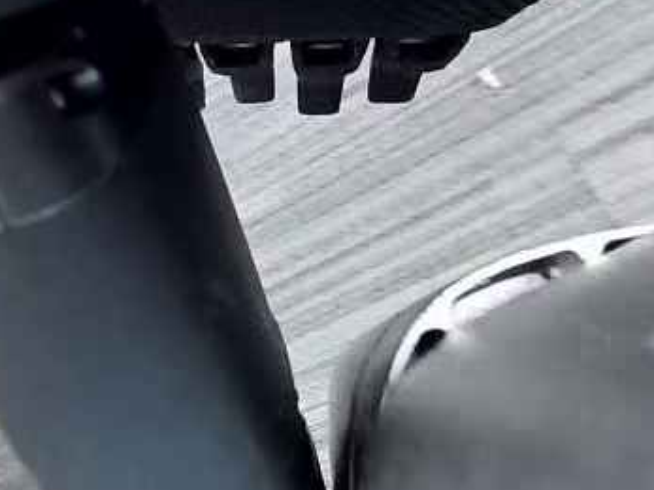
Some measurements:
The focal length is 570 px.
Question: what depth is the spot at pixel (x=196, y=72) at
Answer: about 9 cm

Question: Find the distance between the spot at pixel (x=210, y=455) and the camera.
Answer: about 6 cm

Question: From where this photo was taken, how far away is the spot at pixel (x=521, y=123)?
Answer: about 57 cm

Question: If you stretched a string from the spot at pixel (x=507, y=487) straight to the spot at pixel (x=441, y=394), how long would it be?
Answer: about 2 cm

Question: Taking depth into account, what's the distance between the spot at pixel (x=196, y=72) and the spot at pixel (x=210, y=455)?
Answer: about 6 cm

